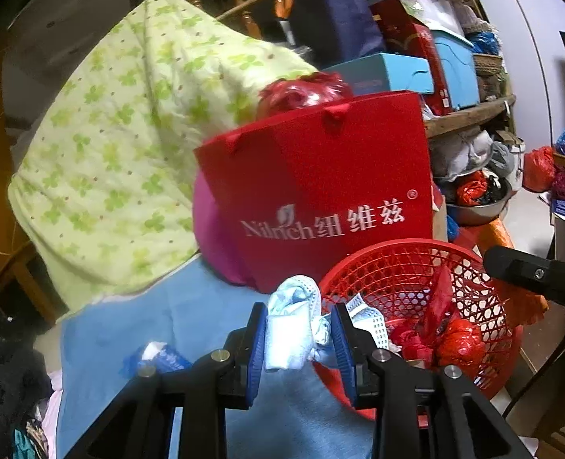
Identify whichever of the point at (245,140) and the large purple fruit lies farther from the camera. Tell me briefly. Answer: This image doesn't seem to have a large purple fruit in it.
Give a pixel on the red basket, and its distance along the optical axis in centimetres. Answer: (455,253), 25.6 cm
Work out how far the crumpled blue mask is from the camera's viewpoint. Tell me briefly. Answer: 10.1 cm, roughly.
